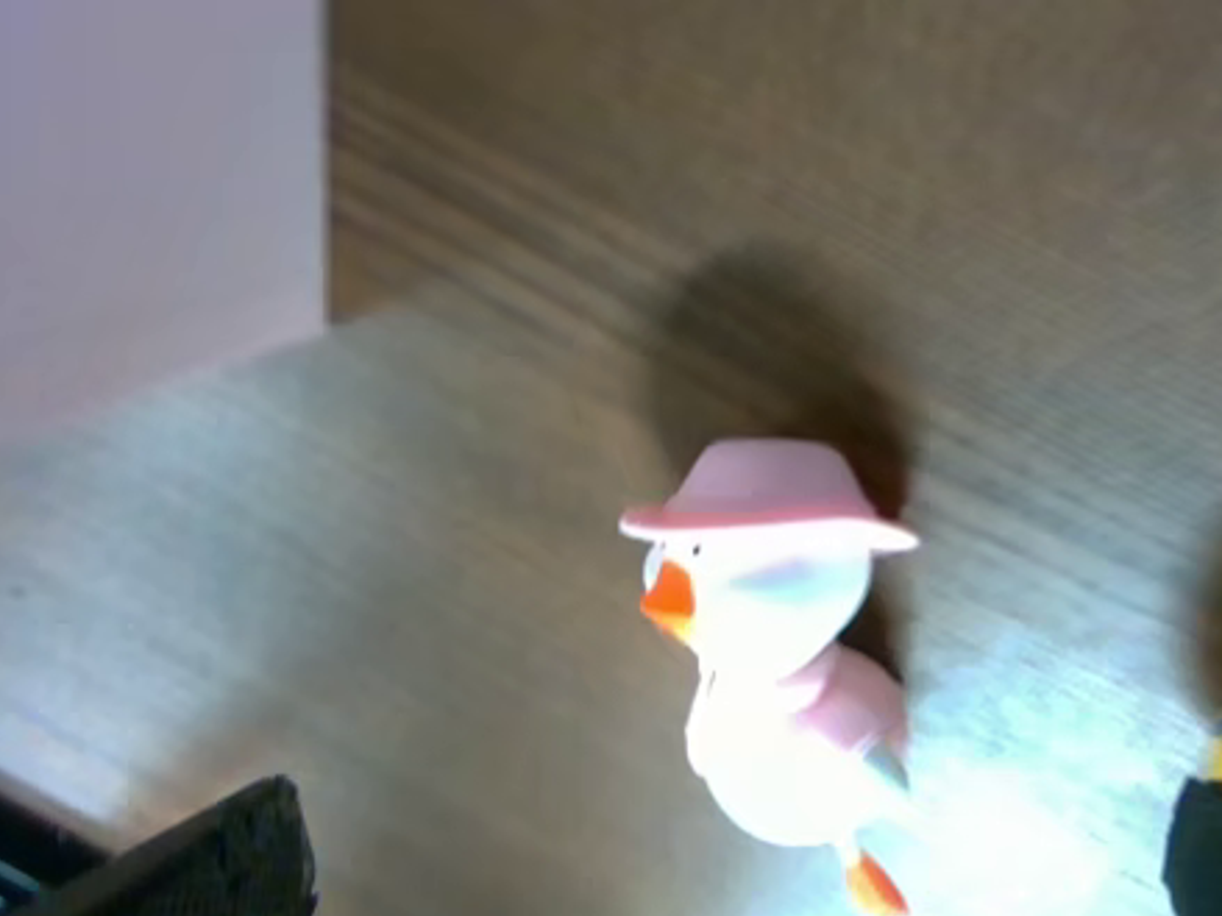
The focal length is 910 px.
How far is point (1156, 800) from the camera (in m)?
0.248
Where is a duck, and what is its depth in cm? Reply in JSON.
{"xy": [766, 538], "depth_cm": 18.9}
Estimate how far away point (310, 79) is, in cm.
22.4
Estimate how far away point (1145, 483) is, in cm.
21.5
